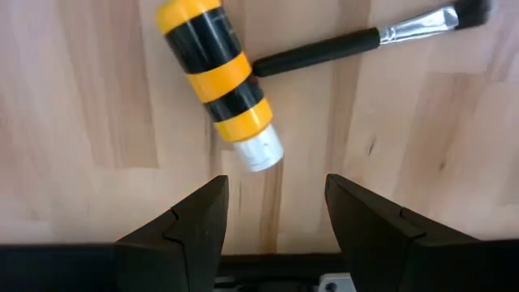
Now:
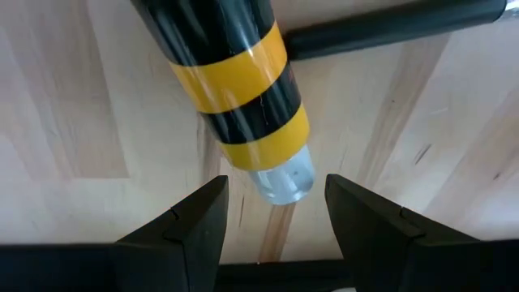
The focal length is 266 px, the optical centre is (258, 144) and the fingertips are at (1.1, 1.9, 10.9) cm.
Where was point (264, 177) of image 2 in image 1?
[246, 147]
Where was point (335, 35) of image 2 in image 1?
[282, 60]
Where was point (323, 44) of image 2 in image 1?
[276, 66]
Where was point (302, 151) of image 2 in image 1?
[268, 130]
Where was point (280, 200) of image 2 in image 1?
[260, 166]
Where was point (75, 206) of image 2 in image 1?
[121, 192]
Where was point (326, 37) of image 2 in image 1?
[277, 62]
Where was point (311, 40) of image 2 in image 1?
[268, 64]
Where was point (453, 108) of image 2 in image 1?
[383, 109]
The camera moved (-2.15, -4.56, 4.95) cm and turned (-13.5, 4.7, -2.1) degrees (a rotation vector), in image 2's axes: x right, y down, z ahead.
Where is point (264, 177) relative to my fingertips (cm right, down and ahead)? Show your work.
In image 1: (246, 147)
Lens distortion: small
With the camera's turn undone = (246, 147) rotated by (13.5, -4.7, 2.1) degrees = (224, 82)
Shift in y = 82 - 177 = -95 px
Pixels from centre = 82 - 144 = -62 px
Depth = (focal length * move down - pixels from centre * move ahead) / shift = (266 * (-4.56) - (-62) * 4.95) / (-95) = (-1212.96 - (-306.9)) / (-95) = -906.06 / (-95) = 9.5 cm
Right of the camera = (x - centre x) * depth / focal length = (264 - 258) * 9.5 / 266 = 0.2 cm
Down from the camera = (y - centre y) * depth / focal length = (177 - 144) * 9.5 / 266 = 1.2 cm
Offset = (right, down, depth) - fingertips = (0.2, 1.2, 9.5) - (1.1, 1.9, 10.9) = (-0.9, -0.7, -1.4) cm
Would closing now pinch that exact spot? maybe
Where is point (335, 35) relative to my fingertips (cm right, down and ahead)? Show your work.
In image 1: (282, 60)
Lens distortion: small
With the camera's turn undone = (282, 60) rotated by (13.5, -4.7, 2.1) degrees = (266, -15)
Shift in x = 266 - 335 = -69 px
Pixels from centre = 266 - 258 = 8 px
Depth = (focal length * move right - pixels from centre * move ahead) / shift = (266 * (-2.15) - 8 * 4.95) / (-69) = (-571.9 - 39.6) / (-69) = -611.5 / (-69) = 8.9 cm
Right of the camera = (x - centre x) * depth / focal length = (335 - 258) * 8.9 / 266 = 2.6 cm
Down from the camera = (y - centre y) * depth / focal length = (35 - 144) * 8.9 / 266 = -3.6 cm
Offset = (right, down, depth) - fingertips = (2.6, -3.6, 8.9) - (1.1, 1.9, 10.9) = (1.5, -5.5, -2.0) cm
Would closing now pinch that exact spot? no
